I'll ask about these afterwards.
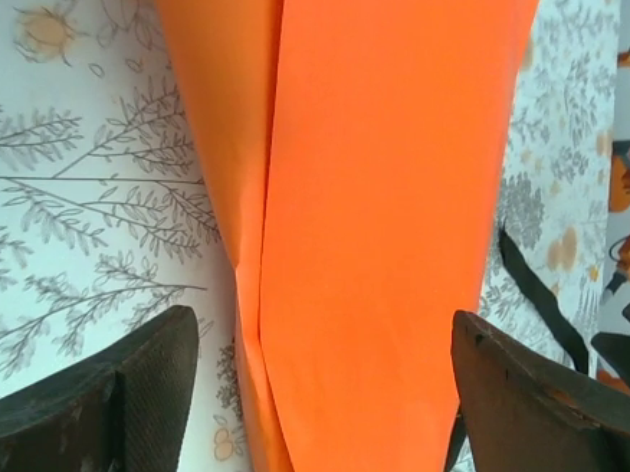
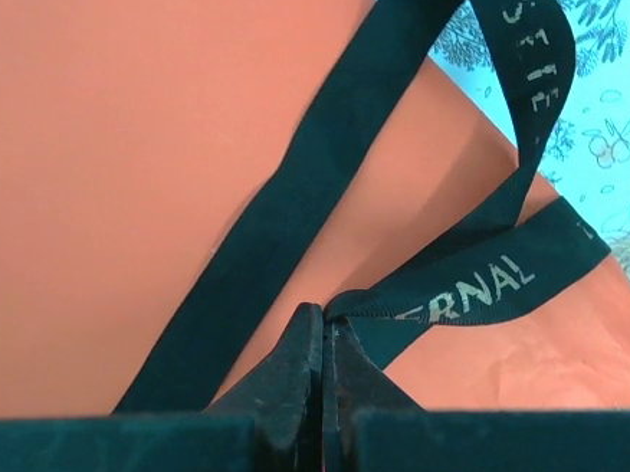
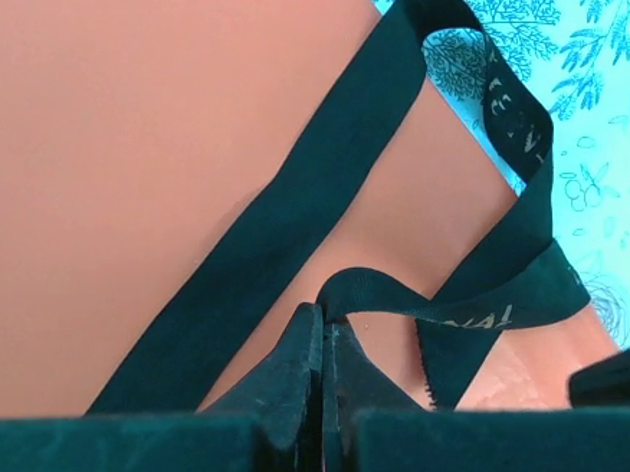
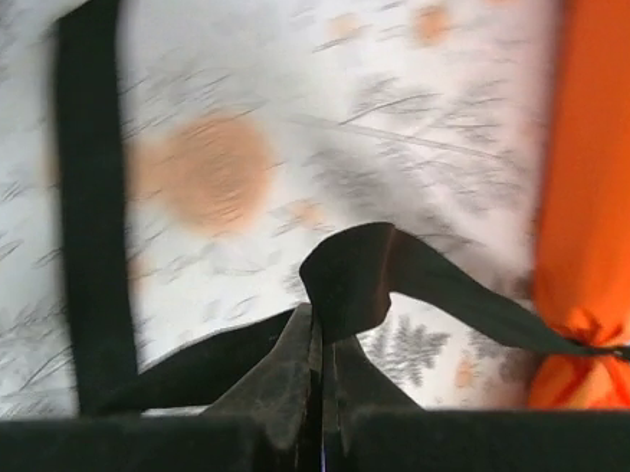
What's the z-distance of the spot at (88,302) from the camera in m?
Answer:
0.199
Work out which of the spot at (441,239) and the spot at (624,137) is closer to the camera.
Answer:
spot at (624,137)
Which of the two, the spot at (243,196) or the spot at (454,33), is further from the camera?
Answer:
spot at (454,33)
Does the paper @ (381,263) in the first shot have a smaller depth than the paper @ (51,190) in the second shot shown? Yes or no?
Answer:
No.
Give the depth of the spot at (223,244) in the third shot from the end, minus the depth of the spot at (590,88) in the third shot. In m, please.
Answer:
-0.057
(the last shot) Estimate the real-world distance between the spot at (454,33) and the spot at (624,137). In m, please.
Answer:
0.089
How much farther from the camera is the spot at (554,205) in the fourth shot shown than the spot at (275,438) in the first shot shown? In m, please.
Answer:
0.060
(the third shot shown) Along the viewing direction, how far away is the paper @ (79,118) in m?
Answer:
0.163
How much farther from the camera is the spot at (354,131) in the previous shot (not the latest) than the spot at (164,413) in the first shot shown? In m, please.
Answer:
0.062
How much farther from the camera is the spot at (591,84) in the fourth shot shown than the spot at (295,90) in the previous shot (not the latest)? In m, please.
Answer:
0.077
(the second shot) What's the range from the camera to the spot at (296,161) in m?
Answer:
0.188
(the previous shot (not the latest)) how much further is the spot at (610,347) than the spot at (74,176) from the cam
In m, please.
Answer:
0.034
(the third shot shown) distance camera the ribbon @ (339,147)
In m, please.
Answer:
0.179
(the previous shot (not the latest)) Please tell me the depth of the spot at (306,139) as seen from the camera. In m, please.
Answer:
0.177
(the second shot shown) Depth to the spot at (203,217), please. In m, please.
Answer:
0.185
